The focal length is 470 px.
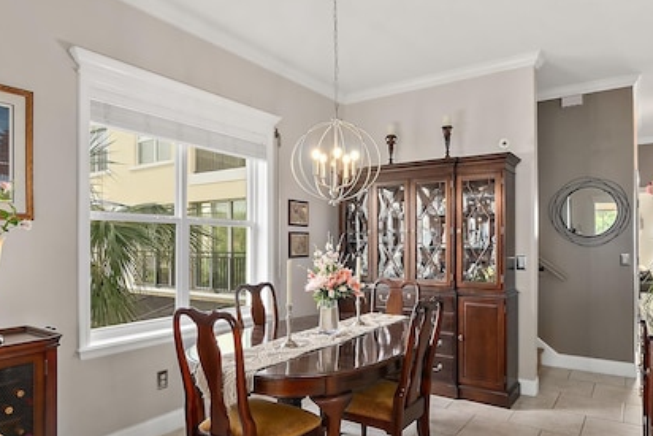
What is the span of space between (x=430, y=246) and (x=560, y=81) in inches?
83.8

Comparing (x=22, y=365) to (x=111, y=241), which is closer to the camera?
(x=22, y=365)

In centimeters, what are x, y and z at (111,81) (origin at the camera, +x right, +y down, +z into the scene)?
(-132, -83, 299)

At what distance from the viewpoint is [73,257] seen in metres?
2.72

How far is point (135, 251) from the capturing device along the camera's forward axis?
325 cm

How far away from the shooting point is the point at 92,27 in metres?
2.93

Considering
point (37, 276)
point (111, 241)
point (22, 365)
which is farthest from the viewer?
point (111, 241)

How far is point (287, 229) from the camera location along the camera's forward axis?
4282 mm

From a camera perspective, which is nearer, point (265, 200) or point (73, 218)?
point (73, 218)

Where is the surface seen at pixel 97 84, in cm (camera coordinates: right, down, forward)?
(-137, -79, 292)

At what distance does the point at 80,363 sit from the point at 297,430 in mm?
1478

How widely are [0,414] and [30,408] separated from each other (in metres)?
0.12

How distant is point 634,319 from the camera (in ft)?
14.4

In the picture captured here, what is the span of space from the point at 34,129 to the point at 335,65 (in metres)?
2.55

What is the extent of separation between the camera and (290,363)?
208 cm

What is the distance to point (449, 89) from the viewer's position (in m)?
4.46

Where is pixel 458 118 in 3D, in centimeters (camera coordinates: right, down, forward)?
(124, -92, 439)

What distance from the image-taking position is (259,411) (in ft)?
7.21

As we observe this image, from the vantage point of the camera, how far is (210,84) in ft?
11.9

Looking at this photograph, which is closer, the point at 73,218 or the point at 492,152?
the point at 73,218

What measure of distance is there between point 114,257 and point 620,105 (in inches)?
184

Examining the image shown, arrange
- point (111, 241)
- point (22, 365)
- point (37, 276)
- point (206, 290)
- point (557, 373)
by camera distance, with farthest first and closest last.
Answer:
point (557, 373) → point (206, 290) → point (111, 241) → point (37, 276) → point (22, 365)

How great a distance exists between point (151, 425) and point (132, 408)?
0.65ft
